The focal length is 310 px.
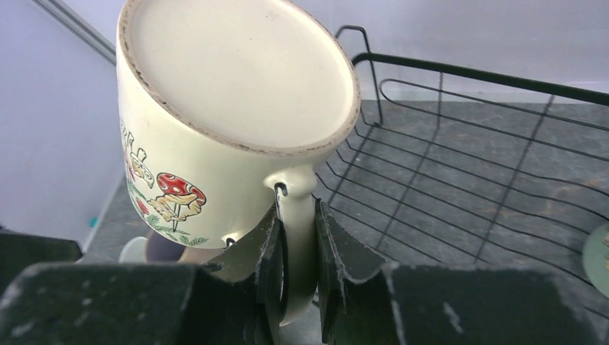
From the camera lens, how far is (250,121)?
0.366ft

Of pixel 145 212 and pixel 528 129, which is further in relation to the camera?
pixel 528 129

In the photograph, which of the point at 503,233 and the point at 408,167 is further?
the point at 408,167

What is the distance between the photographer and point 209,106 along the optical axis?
107 millimetres

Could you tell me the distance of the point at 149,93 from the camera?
3.82 inches

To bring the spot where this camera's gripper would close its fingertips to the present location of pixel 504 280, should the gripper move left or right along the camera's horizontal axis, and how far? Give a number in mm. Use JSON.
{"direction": "right", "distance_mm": 23}

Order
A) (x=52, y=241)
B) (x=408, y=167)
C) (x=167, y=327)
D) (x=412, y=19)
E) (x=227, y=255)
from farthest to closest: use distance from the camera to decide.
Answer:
(x=408, y=167) → (x=412, y=19) → (x=52, y=241) → (x=227, y=255) → (x=167, y=327)

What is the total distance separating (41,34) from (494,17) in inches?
32.20

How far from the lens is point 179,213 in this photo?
0.447 ft

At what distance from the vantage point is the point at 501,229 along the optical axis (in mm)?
409

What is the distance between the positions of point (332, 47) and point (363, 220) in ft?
1.197

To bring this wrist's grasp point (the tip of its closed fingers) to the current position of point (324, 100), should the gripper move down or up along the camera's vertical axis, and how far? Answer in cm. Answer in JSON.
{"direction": "up", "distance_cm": 4.8}

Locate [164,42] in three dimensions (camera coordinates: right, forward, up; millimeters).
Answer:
(-50, 112, 48)

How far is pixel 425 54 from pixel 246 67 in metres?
0.442

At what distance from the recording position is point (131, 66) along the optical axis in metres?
0.099

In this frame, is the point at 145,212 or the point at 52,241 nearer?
the point at 145,212

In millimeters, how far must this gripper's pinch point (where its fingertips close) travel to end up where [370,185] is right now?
370

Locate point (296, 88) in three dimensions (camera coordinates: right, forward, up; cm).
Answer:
(-0.3, 12.9, 3.6)

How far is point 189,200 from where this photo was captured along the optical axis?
5.02 inches

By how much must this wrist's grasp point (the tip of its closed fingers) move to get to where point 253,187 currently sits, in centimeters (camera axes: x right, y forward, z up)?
(-1.7, -2.9, 1.1)

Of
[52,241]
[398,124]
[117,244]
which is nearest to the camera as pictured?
[52,241]

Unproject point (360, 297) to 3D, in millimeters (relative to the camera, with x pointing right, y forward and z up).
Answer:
(8, 44, -18)

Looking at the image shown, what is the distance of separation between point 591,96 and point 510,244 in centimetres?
19.4

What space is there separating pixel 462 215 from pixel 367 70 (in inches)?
10.78

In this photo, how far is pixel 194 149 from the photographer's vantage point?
0.342 ft

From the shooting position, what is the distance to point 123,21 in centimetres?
10.6

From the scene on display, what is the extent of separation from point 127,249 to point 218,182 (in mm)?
492
